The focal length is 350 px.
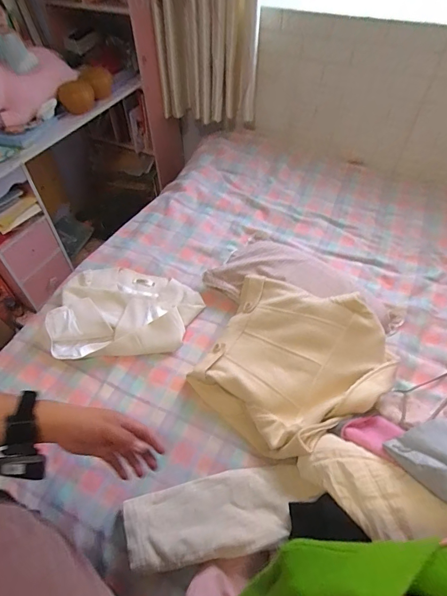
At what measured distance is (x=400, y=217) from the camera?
1404 mm

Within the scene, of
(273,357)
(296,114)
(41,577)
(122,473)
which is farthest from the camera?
(296,114)

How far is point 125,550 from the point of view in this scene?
2.323ft

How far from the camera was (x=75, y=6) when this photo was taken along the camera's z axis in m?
1.576

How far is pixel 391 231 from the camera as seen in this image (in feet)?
4.475

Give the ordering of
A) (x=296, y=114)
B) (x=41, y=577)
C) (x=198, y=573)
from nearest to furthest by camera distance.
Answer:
(x=41, y=577)
(x=198, y=573)
(x=296, y=114)

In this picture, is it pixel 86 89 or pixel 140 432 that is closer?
pixel 140 432

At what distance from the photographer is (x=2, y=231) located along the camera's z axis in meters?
1.356

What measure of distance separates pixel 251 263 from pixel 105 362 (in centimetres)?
53.8

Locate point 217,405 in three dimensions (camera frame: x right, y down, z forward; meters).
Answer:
(-0.018, 0.286, 0.913)

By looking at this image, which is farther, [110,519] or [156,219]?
[156,219]

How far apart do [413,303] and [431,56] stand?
926 mm

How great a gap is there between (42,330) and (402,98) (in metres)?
1.581

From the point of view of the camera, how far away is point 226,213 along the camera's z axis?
1411 millimetres

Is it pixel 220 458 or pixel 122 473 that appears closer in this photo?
pixel 122 473

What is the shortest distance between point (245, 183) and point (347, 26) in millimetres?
629

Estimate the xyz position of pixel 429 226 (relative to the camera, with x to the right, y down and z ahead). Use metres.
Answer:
(0.738, -0.251, 1.363)

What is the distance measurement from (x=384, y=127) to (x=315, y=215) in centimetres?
52.4

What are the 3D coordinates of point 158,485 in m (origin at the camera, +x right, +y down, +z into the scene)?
(-0.152, 0.438, 0.785)

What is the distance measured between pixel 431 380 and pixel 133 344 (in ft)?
2.696

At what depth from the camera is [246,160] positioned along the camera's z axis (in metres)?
1.610

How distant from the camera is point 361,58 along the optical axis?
1.466m

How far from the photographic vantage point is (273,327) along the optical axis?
3.204ft
